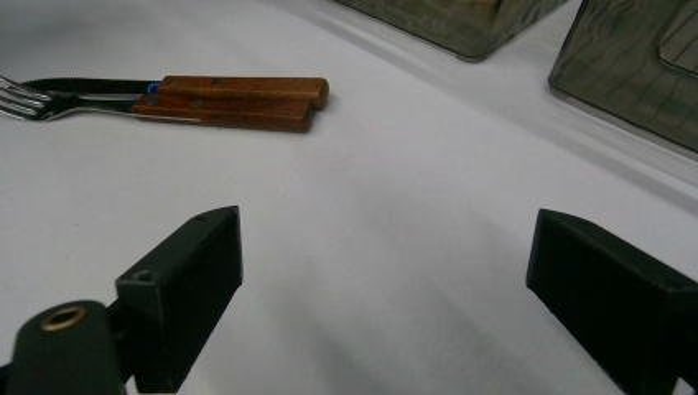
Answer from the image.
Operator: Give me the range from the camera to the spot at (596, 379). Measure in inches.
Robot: Around 4.2 inches
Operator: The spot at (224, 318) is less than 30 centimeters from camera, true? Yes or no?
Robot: Yes
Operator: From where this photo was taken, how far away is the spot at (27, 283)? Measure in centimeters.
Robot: Around 14.1 centimeters
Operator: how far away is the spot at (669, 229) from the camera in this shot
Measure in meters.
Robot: Around 0.136 meters
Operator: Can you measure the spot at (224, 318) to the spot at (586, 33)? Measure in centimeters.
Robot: Around 19.2 centimeters
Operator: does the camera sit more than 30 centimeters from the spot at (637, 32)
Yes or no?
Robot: No
